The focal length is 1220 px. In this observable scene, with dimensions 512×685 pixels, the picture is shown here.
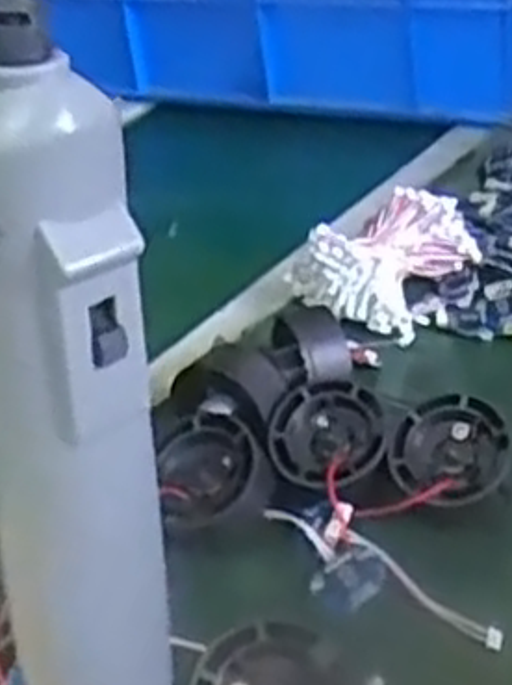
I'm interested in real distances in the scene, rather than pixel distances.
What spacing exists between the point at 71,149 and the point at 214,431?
331 millimetres

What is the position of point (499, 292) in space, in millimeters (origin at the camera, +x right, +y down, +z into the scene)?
(137, -28, 680)

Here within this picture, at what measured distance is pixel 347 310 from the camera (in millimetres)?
661

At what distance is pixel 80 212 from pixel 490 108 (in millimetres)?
779

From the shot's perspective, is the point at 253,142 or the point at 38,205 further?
the point at 253,142

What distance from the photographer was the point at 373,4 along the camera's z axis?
0.917 m

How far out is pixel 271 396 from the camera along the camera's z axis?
0.563m

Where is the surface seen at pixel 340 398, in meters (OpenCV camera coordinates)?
(0.038, 0.024, 0.547)

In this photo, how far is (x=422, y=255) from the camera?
2.285 feet

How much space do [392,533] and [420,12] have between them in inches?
20.46

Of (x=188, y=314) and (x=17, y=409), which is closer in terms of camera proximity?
(x=17, y=409)

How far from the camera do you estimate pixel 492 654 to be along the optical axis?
45.8 centimetres

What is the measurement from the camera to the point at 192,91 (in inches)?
41.53

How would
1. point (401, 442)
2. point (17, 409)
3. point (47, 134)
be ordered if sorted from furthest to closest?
point (401, 442), point (17, 409), point (47, 134)

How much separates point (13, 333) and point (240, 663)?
22.8cm

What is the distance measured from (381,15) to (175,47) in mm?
214

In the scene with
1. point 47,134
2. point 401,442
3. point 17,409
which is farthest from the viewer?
point 401,442

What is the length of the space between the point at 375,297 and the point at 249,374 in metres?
0.117

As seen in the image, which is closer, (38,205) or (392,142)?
(38,205)

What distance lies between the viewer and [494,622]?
18.50 inches

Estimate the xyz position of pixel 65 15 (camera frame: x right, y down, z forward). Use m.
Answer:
(-0.172, -0.294, 1.085)

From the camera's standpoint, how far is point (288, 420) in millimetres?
555

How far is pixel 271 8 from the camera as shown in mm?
971
